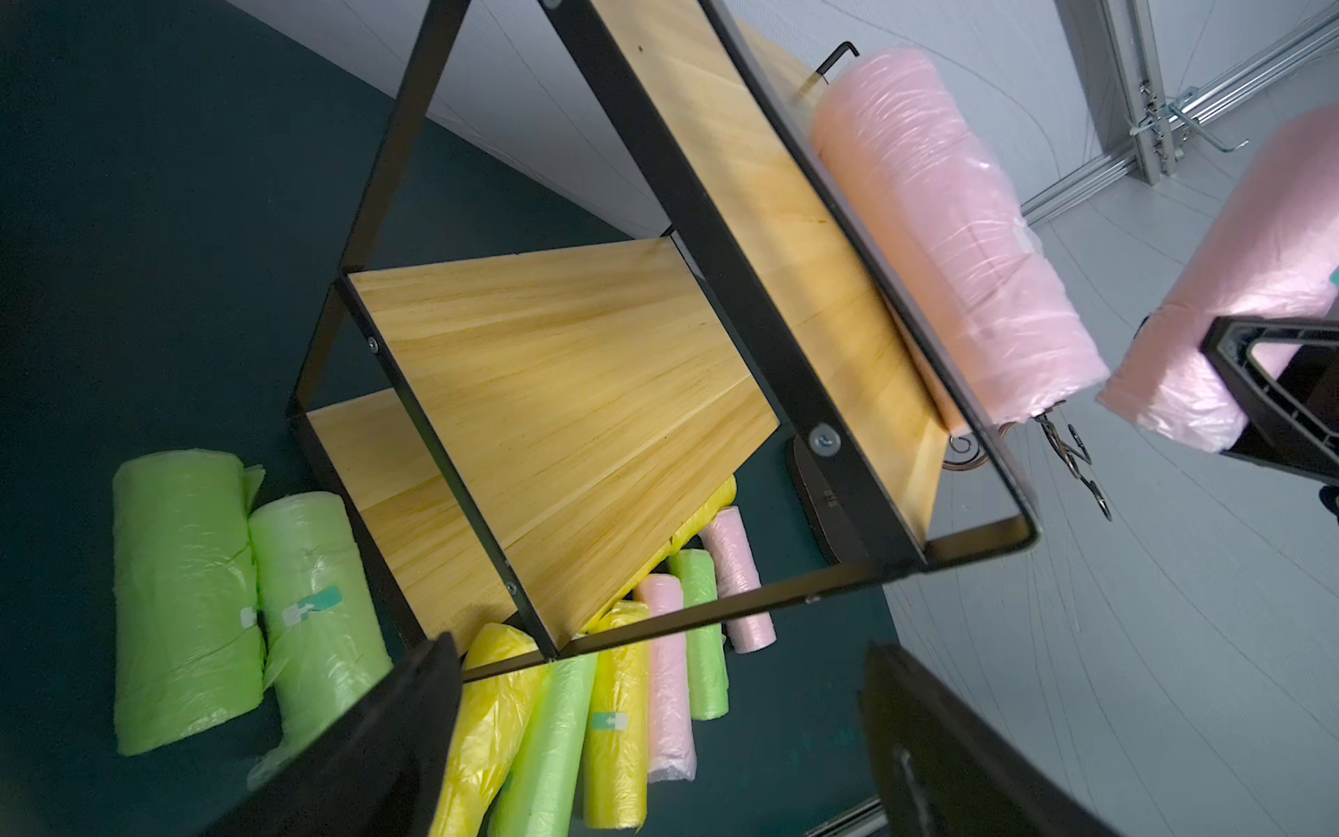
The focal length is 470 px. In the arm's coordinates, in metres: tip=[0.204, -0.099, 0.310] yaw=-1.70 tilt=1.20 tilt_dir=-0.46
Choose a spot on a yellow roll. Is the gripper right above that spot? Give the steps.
Yellow roll: at (499, 702)
Where the gripper would land: (344, 724)
Gap right in the image: about 0.075 m
Gap up in the image: about 0.012 m
Image right, in the arm's axes = (cos(yaw), sin(yaw)) = (cos(-1.70), sin(-1.70)) = (-0.129, -0.992)
Image up, in the arm's axes = (-sin(yaw), cos(yaw)) = (0.992, -0.129)
Move = gap right * image right + gap up * image up = 0.075 * (-0.129, -0.992) + 0.012 * (0.992, -0.129) = (0.002, -0.076) m
New position = tip + move = (0.204, -0.099) + (0.002, -0.076) = (0.206, -0.175) m
Distance to move = sqrt(0.002^2 + (-0.076)^2) = 0.076 m
Lined up (within 0.02 m)? 0.076 >= 0.02, so no
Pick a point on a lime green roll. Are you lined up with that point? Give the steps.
Lime green roll: at (188, 635)
Where the gripper would land: (344, 724)
Gap right in the image: about -0.088 m
Gap up in the image: about 0.031 m
Image right, in the arm's axes = (cos(yaw), sin(yaw)) = (cos(-1.70), sin(-1.70)) = (-0.129, -0.992)
Image up, in the arm's axes = (-sin(yaw), cos(yaw)) = (0.992, -0.129)
Move = gap right * image right + gap up * image up = -0.088 * (-0.129, -0.992) + 0.031 * (0.992, -0.129) = (0.042, 0.083) m
New position = tip + move = (0.204, -0.099) + (0.042, 0.083) = (0.246, -0.016) m
Distance to move = sqrt(0.042^2 + 0.083^2) = 0.093 m
Lined up (within 0.02 m)? 0.093 >= 0.02, so no
